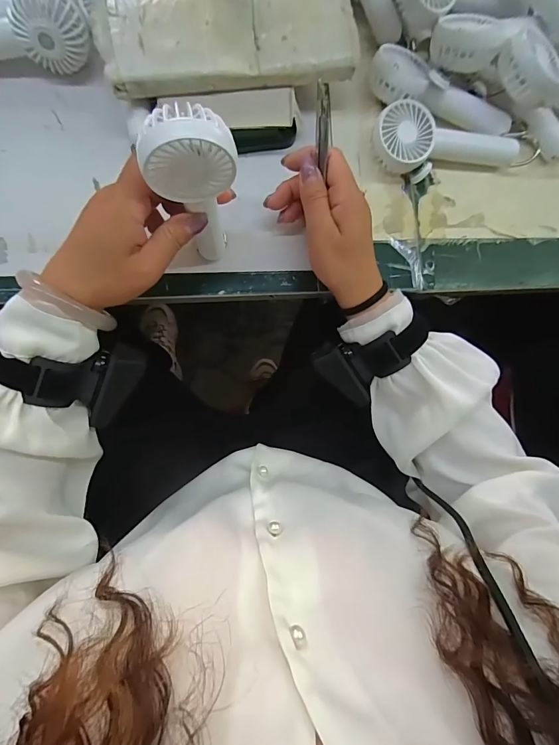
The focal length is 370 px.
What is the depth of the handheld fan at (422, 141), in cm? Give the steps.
Endpoints: (379, 114), (511, 165)
Actual span ≈ 13.7 cm
Apparent span = sqrt((511 - 379)^2 + (165 - 114)^2) = 142 px
Distance = focal length * actual span / apparent span = 370 * 13.7 / 142 = 35.7 cm
